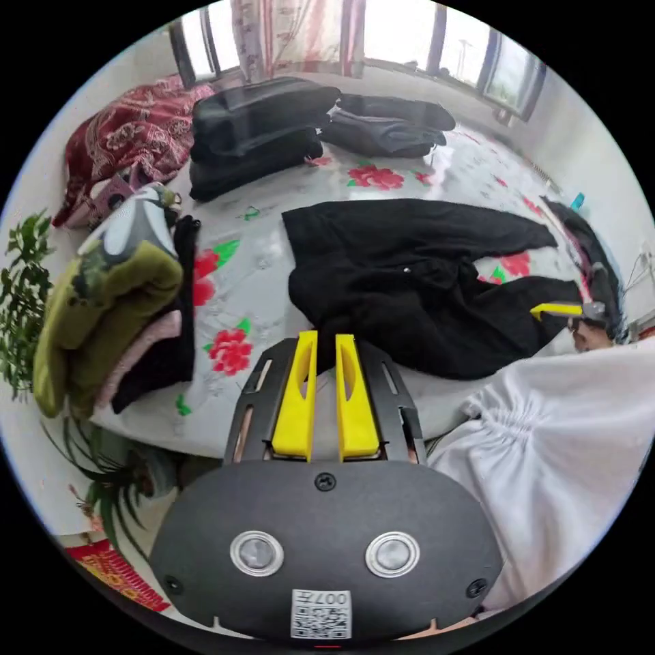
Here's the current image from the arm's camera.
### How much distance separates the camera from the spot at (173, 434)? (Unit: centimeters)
The camera is 22.7 centimeters from the spot at (173, 434).

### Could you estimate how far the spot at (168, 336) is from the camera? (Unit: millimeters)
About 188 millimeters.

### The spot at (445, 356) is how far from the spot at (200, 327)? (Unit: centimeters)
~37.5 centimeters

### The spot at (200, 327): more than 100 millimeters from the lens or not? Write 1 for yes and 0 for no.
1

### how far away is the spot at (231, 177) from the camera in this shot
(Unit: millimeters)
About 343 millimeters.

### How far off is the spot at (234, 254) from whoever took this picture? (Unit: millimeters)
309 millimeters or so.

